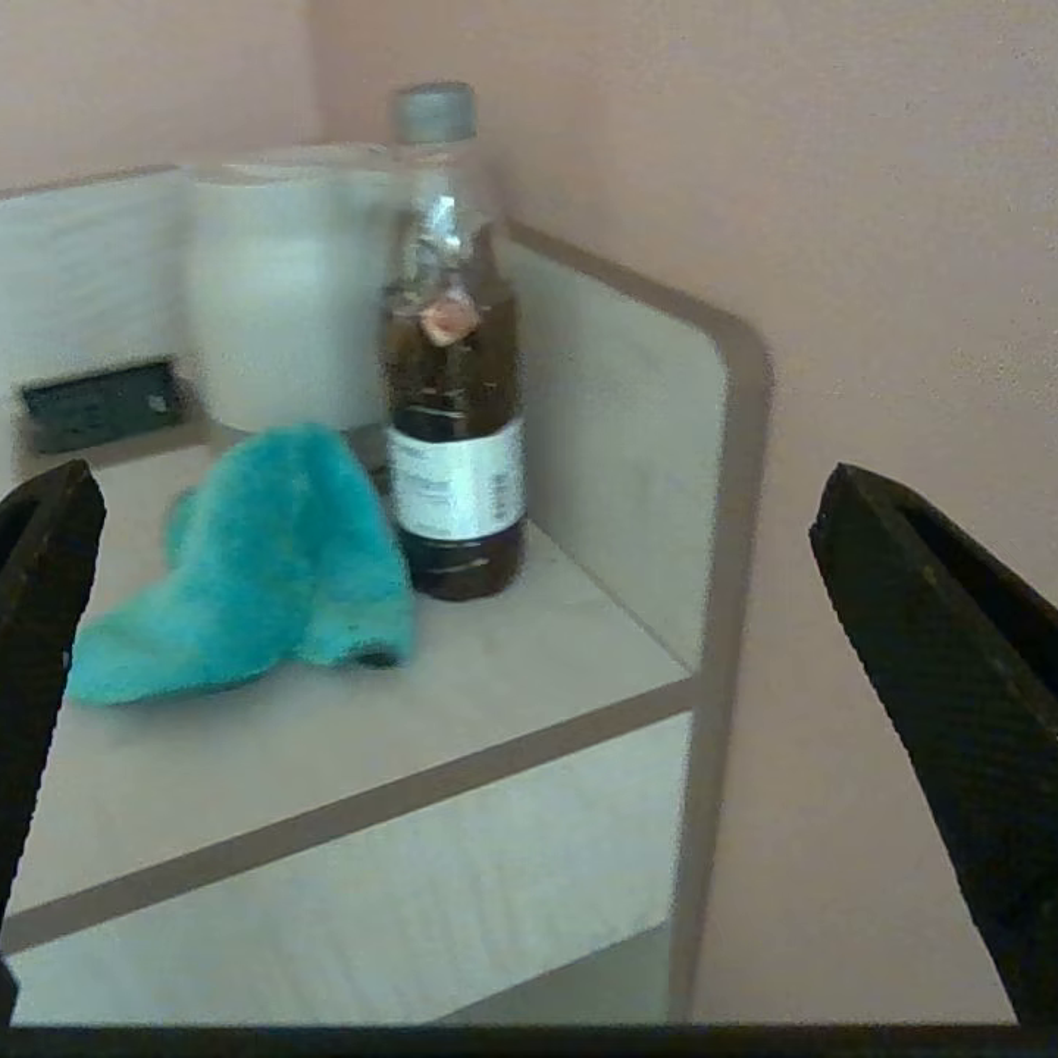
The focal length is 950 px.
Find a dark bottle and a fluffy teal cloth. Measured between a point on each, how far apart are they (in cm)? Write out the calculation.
Dark bottle: pixel (454, 409), depth ≈ 41.1 cm
Fluffy teal cloth: pixel (285, 585), depth ≈ 42.9 cm
Gap across the image ≈ 10.8 cm
Depth gap = 42.9 - 41.1 = 1.8 cm
Total distance = sqrt(gap across the image^2 + depth gap^2) = sqrt(10.8^2 + 1.8^2) = 10.9 cm
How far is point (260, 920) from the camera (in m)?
0.377
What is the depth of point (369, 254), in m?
0.499
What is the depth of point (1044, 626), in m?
0.091
